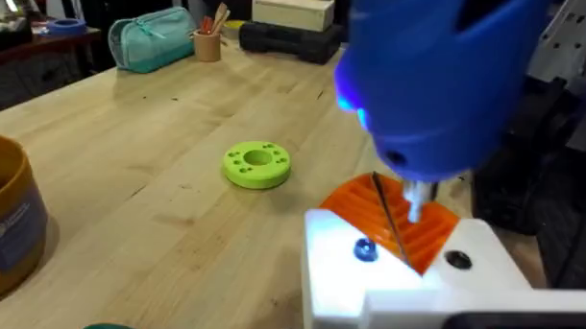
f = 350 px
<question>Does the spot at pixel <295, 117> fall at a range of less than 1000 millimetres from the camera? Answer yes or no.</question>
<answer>Yes.</answer>
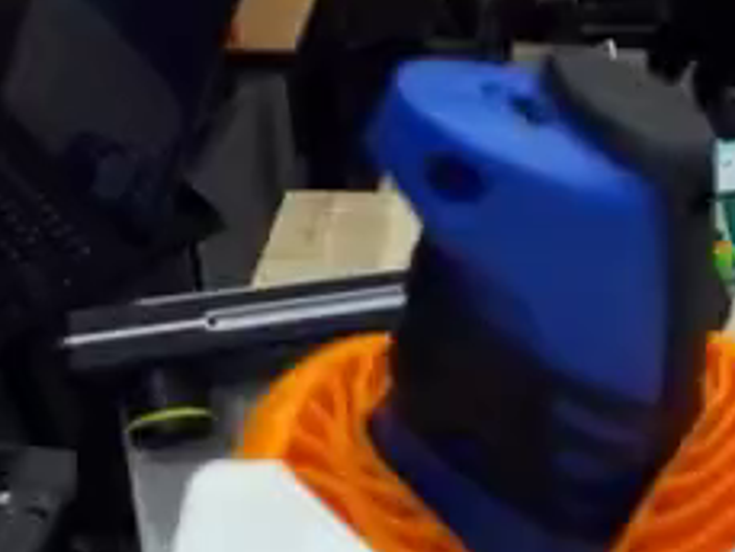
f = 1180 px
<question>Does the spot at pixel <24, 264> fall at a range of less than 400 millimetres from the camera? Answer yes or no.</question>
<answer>No.</answer>
